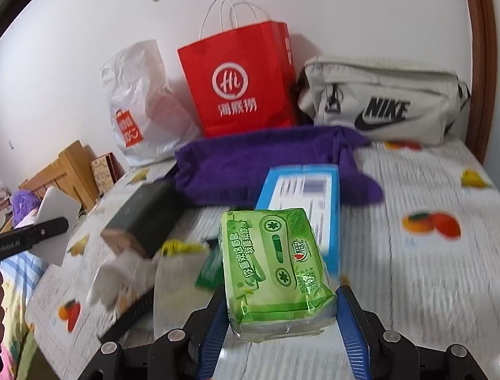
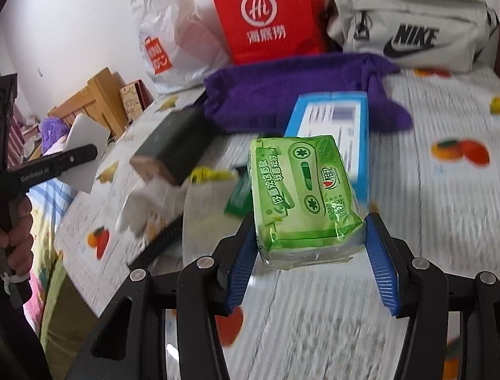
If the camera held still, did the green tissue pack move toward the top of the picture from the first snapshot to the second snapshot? yes
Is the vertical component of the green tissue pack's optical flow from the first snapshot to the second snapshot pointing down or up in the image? up
